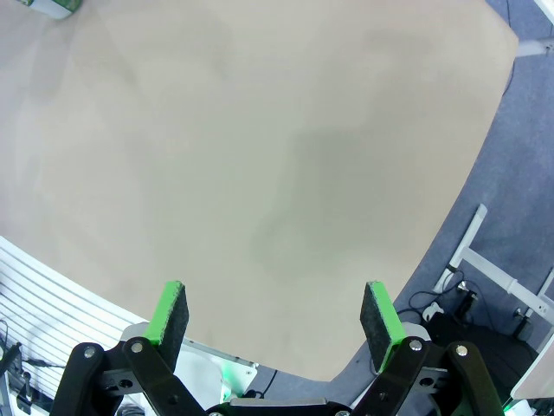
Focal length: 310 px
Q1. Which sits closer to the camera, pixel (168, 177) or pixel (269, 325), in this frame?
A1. Pixel (168, 177) is in front.

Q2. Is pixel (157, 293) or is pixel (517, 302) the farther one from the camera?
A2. Pixel (517, 302) is further away.

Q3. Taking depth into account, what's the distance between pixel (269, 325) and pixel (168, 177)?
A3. Estimated: 8.7 inches.

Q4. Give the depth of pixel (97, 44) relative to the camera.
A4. 10.9 inches, roughly.

